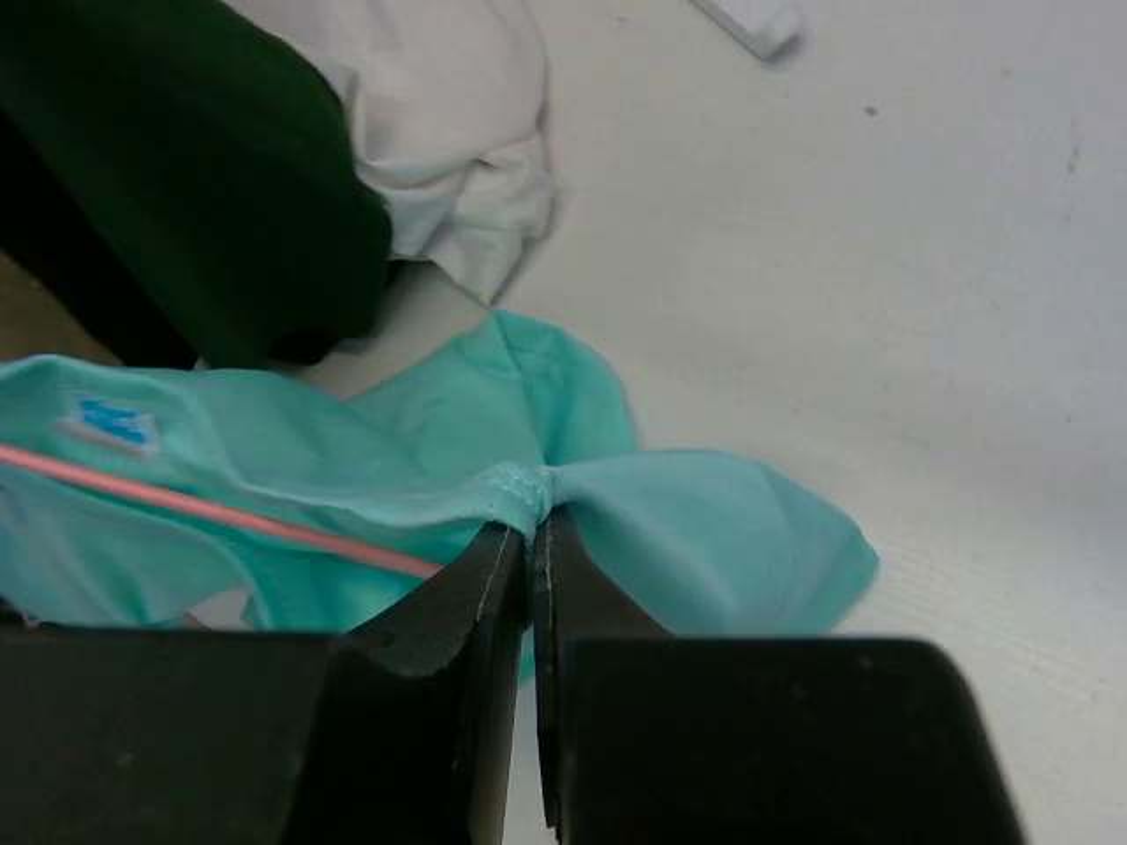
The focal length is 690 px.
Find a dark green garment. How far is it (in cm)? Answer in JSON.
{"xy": [194, 136], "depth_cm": 32.2}
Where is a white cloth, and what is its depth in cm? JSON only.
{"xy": [441, 80], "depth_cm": 46.0}
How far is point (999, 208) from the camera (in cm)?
37.3
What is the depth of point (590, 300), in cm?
44.9
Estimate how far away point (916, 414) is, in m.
0.355
